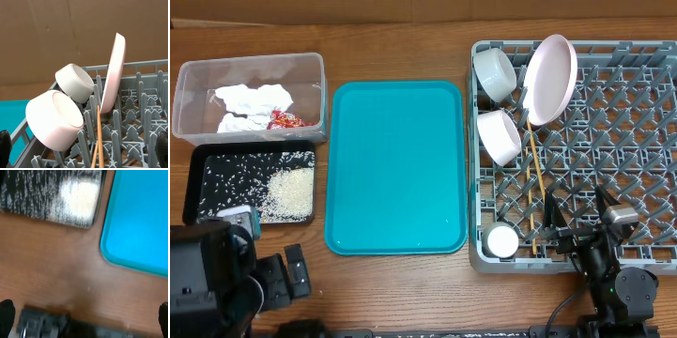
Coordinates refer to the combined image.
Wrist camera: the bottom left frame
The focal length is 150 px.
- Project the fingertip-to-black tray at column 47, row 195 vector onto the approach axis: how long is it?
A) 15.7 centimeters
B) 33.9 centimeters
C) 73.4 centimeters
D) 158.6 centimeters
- B
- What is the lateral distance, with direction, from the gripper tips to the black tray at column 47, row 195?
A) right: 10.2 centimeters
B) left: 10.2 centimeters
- B
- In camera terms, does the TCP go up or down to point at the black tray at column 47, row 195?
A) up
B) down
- A
